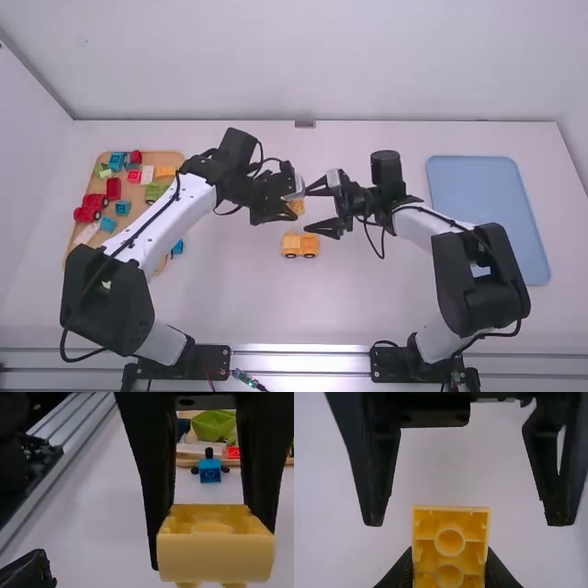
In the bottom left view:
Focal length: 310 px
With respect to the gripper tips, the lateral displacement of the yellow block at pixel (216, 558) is 8 mm right.
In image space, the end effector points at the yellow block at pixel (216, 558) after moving up.
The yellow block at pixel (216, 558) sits 84 mm from the camera.
